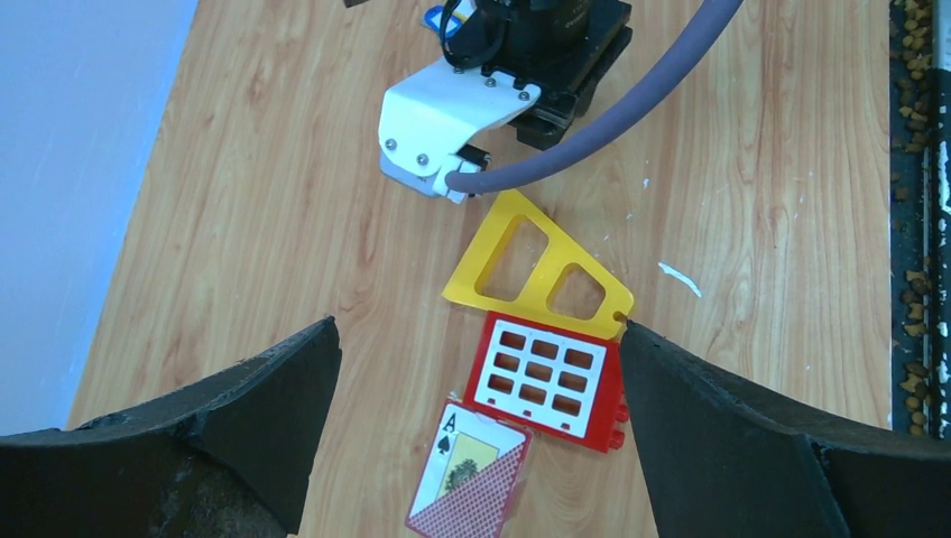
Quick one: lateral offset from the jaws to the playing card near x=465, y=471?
1.1cm to the left.

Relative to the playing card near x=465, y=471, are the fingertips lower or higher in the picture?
Higher.

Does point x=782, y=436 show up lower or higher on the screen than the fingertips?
Lower.

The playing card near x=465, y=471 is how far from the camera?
31.5cm.

